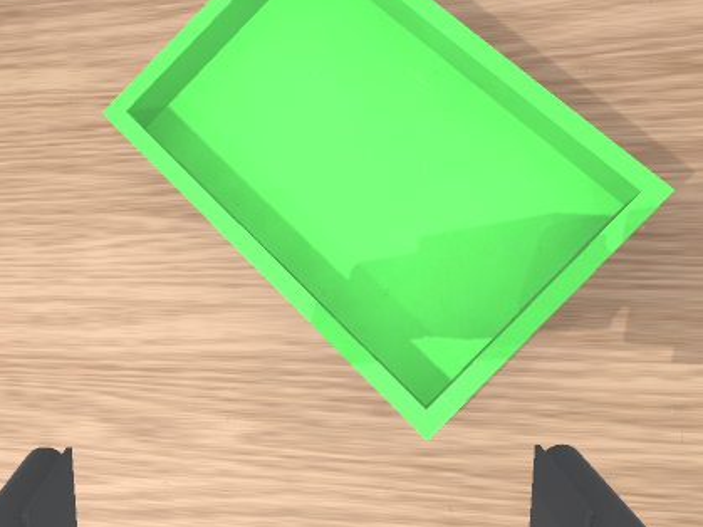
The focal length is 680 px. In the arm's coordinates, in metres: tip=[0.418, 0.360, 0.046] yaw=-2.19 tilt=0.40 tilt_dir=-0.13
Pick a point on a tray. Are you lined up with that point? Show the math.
Tray: pixel (383, 168)
Going straight down, the gripper lands at: (352, 438)
Gap right in the image ~ 0.014 m
Gap up in the image ~ 0.098 m
Image right, in the arm's axes = (cos(yaw), sin(yaw)) = (cos(-2.19), sin(-2.19)) = (-0.580, -0.814)
Image up, in the arm's axes = (-sin(yaw), cos(yaw)) = (0.814, -0.580)
Move = gap right * image right + gap up * image up = 0.014 * (-0.580, -0.814) + 0.098 * (0.814, -0.580) = (0.072, -0.068) m
New position = tip + move = (0.418, 0.360) + (0.072, -0.068) = (0.490, 0.292) m
Length of the move = sqrt(0.072**2 + (-0.068)**2) = 0.099 m
Lined up (within 0.02 m)? 0.099 >= 0.02, so no
